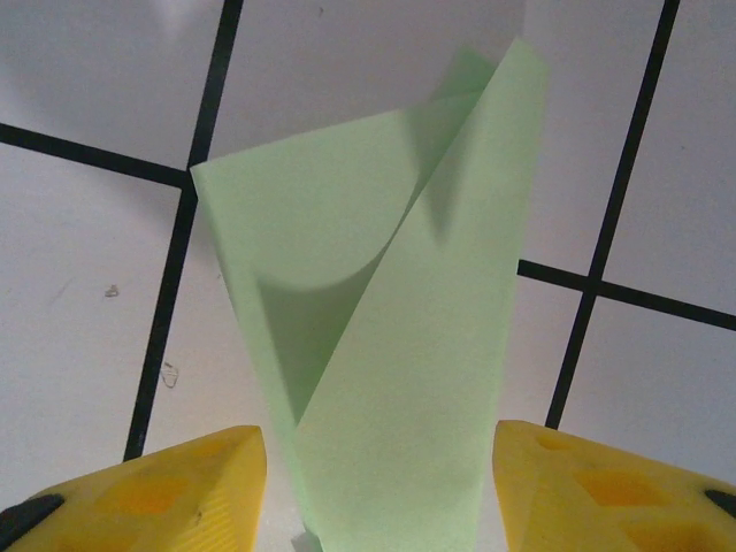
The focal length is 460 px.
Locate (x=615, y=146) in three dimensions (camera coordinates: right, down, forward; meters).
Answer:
(0.062, -0.033, 0.112)

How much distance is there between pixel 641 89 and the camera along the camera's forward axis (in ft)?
0.365

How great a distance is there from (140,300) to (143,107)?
4.2 cm

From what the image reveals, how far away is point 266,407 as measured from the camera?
4.24 inches

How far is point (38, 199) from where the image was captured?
0.097m

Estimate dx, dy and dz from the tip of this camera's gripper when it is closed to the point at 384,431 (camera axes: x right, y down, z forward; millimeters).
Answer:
(2, 2, 16)

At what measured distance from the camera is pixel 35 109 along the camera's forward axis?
95mm

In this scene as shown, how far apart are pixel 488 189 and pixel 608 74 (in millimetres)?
42

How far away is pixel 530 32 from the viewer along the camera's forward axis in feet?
0.349

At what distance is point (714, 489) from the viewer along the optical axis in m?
0.063

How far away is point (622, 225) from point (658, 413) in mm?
52

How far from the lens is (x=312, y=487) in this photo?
4.29 inches

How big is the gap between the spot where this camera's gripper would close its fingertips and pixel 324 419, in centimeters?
1.9

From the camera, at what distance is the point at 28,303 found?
9.9 centimetres

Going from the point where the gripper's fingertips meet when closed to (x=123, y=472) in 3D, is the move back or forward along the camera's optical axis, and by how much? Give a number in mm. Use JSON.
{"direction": "back", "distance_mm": 21}

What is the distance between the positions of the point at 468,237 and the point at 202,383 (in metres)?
0.071

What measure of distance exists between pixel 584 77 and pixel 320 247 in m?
0.076

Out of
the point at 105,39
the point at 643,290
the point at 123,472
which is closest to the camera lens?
the point at 123,472

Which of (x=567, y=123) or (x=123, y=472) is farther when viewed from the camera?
(x=567, y=123)

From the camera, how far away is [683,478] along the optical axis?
0.215 feet

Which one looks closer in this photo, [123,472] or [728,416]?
[123,472]

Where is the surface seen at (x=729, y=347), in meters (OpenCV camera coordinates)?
(0.098, 0.018, 0.122)

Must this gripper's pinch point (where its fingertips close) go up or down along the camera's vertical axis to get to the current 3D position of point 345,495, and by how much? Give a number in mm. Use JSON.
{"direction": "down", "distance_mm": 17}

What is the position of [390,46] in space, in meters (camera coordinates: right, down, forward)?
(0.005, -0.053, 0.103)

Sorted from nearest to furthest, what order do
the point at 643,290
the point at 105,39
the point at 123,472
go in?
the point at 123,472
the point at 105,39
the point at 643,290

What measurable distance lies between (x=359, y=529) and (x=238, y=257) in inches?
2.85

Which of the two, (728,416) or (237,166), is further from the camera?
(728,416)
